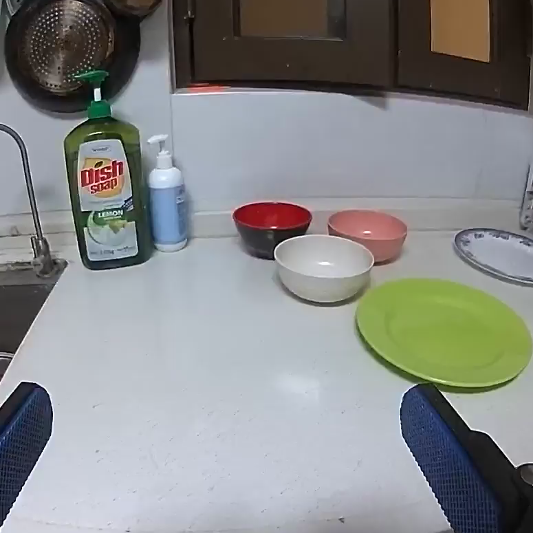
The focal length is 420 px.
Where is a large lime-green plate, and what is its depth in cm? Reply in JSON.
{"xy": [446, 333], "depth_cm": 43.3}
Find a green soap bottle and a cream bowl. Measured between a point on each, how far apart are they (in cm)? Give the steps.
Green soap bottle: at (102, 146), depth ≈ 53.5 cm
Cream bowl: at (328, 255), depth ≈ 56.7 cm
Gap across the image ≈ 33.8 cm
Depth gap = 56.7 − 53.5 = 3.2 cm
Distance = √(gap across the image² + depth gap²) = √(33.8² + 3.2²) = 34.0 cm
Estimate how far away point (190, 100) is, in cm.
62.7
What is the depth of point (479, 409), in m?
0.327
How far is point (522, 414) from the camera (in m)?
0.311
